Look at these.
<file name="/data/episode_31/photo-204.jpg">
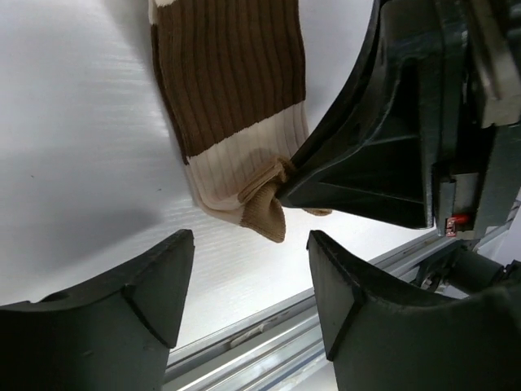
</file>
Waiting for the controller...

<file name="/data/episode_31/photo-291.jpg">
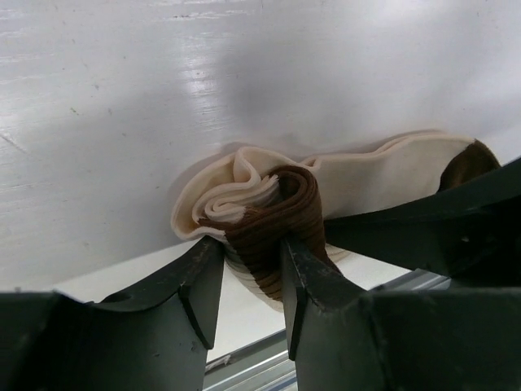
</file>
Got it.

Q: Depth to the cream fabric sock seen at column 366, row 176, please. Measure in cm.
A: 16.5 centimeters
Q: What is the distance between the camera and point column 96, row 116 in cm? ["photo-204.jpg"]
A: 12.3 centimeters
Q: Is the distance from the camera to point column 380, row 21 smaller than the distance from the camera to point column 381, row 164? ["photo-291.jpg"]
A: Yes
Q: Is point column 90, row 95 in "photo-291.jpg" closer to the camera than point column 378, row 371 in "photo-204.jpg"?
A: No
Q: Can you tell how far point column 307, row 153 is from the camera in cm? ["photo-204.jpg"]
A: 15.5 centimeters
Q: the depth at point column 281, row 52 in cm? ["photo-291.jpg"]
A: 12.1 centimeters
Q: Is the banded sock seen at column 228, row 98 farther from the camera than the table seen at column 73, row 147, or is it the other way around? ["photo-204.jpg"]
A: The banded sock
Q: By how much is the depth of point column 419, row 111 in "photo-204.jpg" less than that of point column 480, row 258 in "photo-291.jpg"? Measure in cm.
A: 5.9 centimeters
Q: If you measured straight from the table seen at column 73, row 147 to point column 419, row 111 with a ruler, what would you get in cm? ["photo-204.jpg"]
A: 12.2 centimeters
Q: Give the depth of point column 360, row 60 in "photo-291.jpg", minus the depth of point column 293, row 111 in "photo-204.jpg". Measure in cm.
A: -4.1 centimeters
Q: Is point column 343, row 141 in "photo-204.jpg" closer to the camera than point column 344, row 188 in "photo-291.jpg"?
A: Yes
